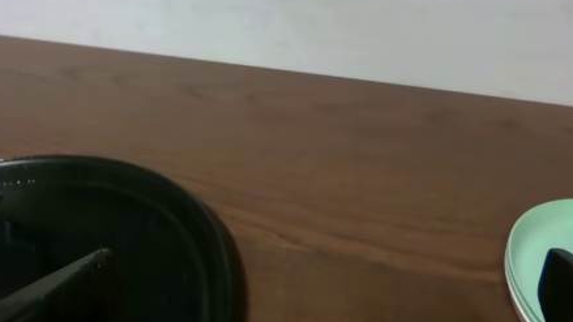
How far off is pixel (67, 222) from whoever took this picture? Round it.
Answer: 0.36 meters
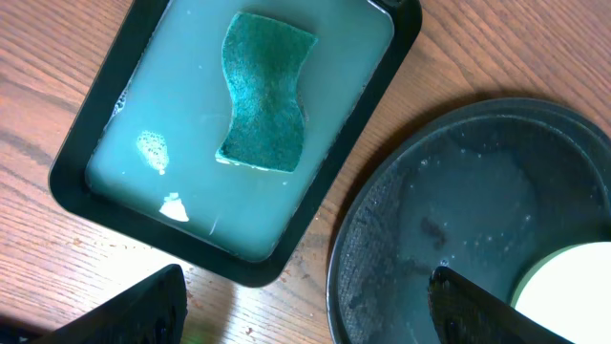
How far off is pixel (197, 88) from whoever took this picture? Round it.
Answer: 0.26 meters
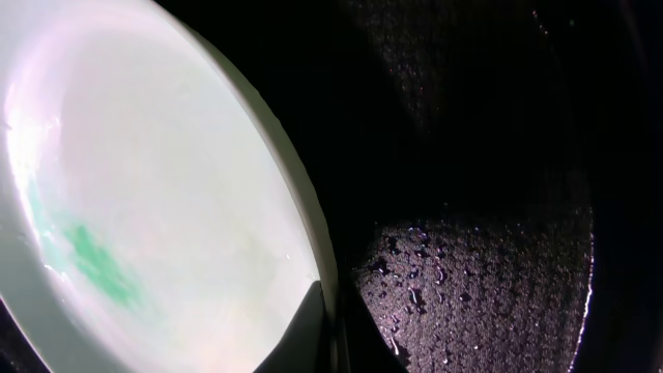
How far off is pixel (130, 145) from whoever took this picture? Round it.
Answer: 0.12 meters
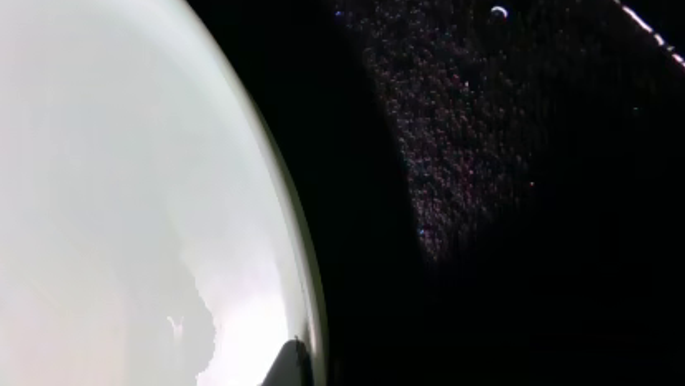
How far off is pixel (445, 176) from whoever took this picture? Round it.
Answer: 0.09 meters
